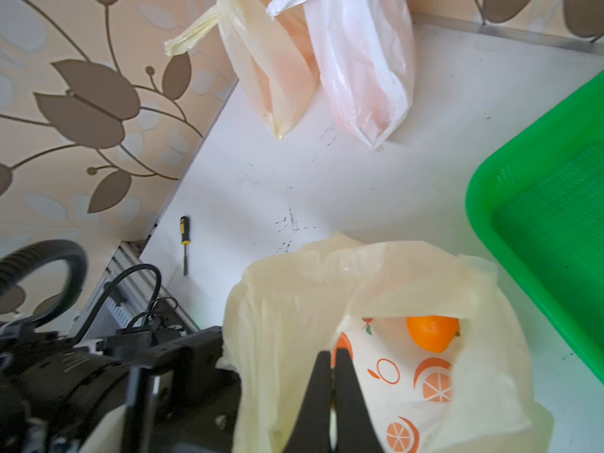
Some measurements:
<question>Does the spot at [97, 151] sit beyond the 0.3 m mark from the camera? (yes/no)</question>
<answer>yes</answer>
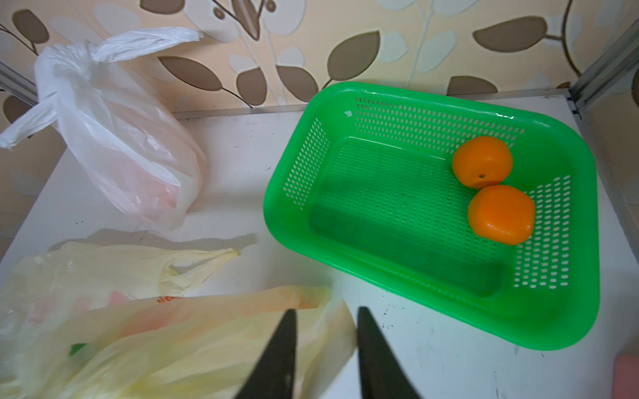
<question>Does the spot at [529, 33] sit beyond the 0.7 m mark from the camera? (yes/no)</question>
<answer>no</answer>
